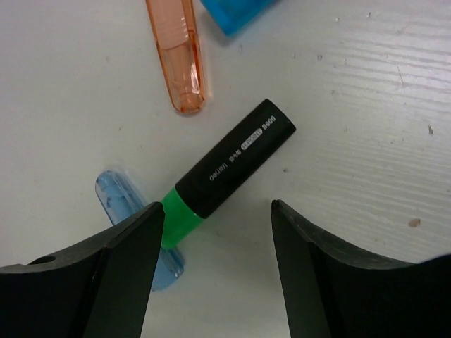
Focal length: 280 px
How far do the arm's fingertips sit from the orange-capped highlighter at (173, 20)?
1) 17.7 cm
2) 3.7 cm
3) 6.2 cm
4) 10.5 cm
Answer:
4
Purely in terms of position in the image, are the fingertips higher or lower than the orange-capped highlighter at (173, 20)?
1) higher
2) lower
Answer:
2
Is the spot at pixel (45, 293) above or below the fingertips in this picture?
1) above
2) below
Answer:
2
